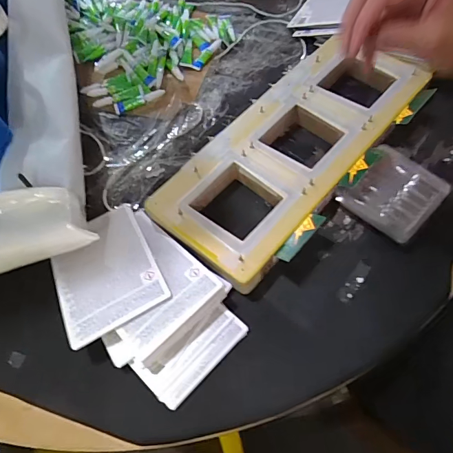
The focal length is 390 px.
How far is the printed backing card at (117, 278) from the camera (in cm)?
47.1
